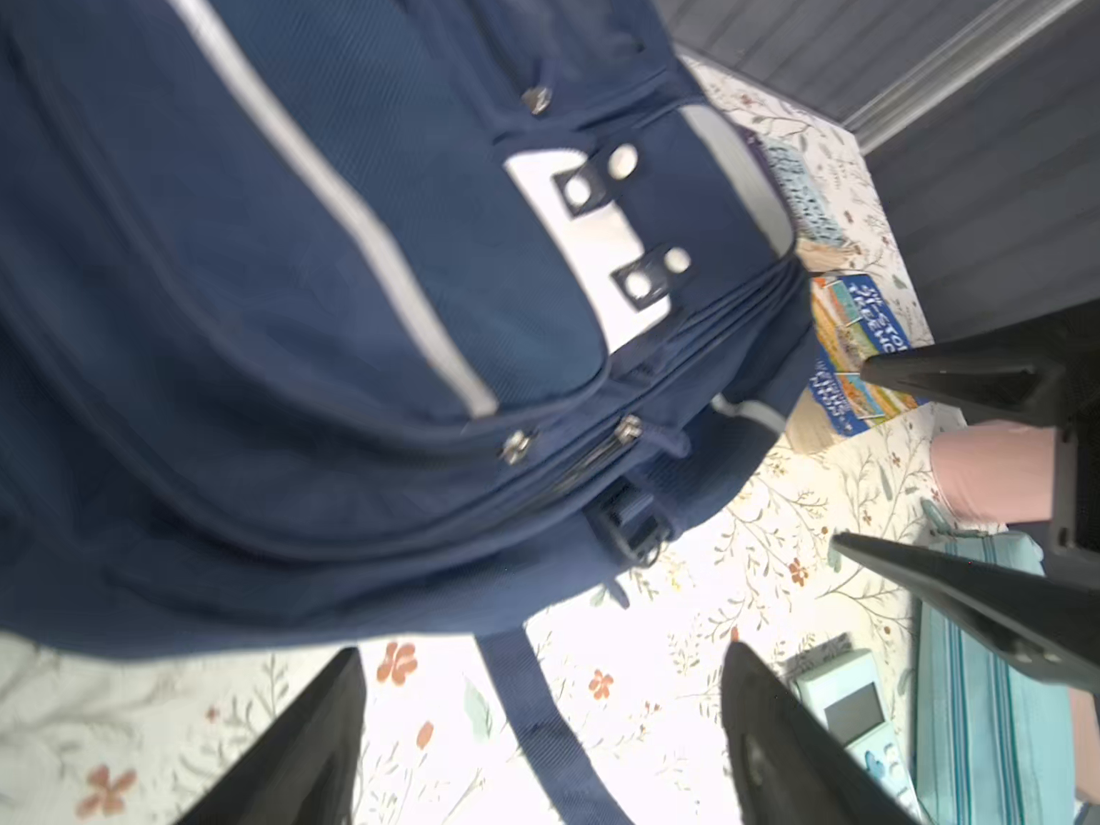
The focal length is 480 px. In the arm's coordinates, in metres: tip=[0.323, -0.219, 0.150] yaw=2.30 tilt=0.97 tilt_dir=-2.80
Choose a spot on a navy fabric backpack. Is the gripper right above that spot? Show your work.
Navy fabric backpack: at (333, 317)
Spot straight below the gripper: (381, 644)
Error right in the picture ≈ -0.045 m
Error up in the picture ≈ 0.087 m
Picture right, in the arm's axes = (cos(yaw), sin(yaw)) = (cos(2.30), sin(2.30)) = (-0.666, 0.746)
Picture up, in the arm's axes = (-sin(yaw), cos(yaw)) = (-0.746, -0.666)
Move = error right * picture right + error up * picture up = -0.045 * (-0.666, 0.746) + 0.087 * (-0.746, -0.666) = (-0.035, -0.092) m
New position = tip + move = (0.323, -0.219) + (-0.035, -0.092) = (0.288, -0.311) m
Length of the move = sqrt((-0.035)^2 + (-0.092)^2) = 0.098 m
Lined up (within 0.02 m)? 0.098 >= 0.02, so no
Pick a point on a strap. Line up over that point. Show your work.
Strap: at (561, 766)
Spot straight below the gripper: (381, 644)
Error right in the picture ≈ 0.088 m
Error up in the picture ≈ -0.050 m
Picture right, in the arm's axes = (cos(yaw), sin(yaw)) = (cos(2.30), sin(2.30)) = (-0.666, 0.746)
Picture up, in the arm's axes = (-sin(yaw), cos(yaw)) = (-0.746, -0.666)
Move = error right * picture right + error up * picture up = 0.088 * (-0.666, 0.746) + (-0.050) * (-0.746, -0.666) = (-0.021, 0.099) m
New position = tip + move = (0.323, -0.219) + (-0.021, 0.099) = (0.302, -0.120) m
Length of the move = sqrt((-0.021)^2 + 0.099^2) = 0.101 m
Lined up before the move (within 0.02 m)? 0.101 >= 0.02, so no
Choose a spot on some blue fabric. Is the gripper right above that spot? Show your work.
Blue fabric: at (994, 722)
Spot straight below the gripper: (381, 644)
Error right in the picture ≈ 0.402 m
Error up in the picture ≈ -0.055 m
Picture right, in the arm's axes = (cos(yaw), sin(yaw)) = (cos(2.30), sin(2.30)) = (-0.666, 0.746)
Picture up, in the arm's axes = (-sin(yaw), cos(yaw)) = (-0.746, -0.666)
Move = error right * picture right + error up * picture up = 0.402 * (-0.666, 0.746) + (-0.055) * (-0.746, -0.666) = (-0.227, 0.337) m
New position = tip + move = (0.323, -0.219) + (-0.227, 0.337) = (0.096, 0.118) m
Length of the move = sqrt((-0.227)^2 + 0.337^2) = 0.406 m
Lined up (within 0.02 m)? 0.406 >= 0.02, so no
